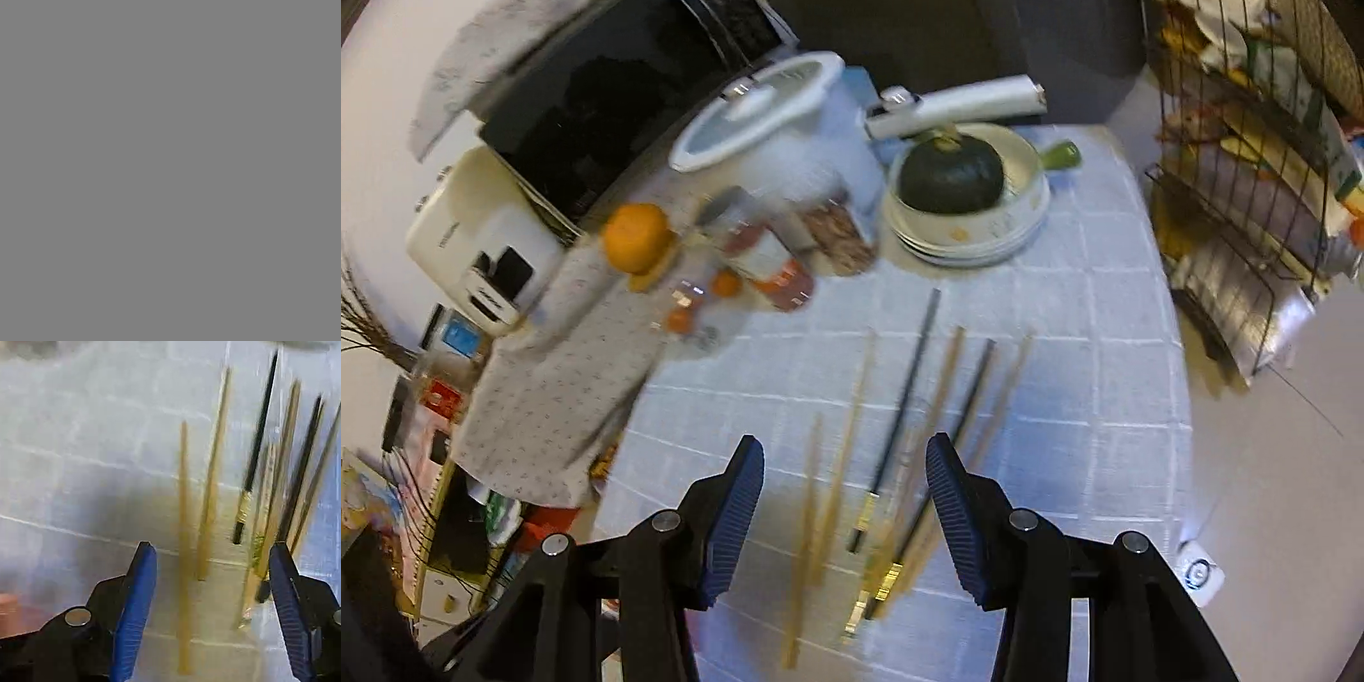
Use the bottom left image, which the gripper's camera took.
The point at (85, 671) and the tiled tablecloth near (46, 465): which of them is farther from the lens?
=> The tiled tablecloth near (46, 465).
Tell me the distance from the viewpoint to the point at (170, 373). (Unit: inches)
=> Around 14.4 in.
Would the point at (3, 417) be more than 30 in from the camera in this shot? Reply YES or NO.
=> NO.
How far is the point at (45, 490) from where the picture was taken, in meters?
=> Around 0.314 m.
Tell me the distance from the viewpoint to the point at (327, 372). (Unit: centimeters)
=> Around 38.3 cm.
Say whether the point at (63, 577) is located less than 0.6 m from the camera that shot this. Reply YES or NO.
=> YES.
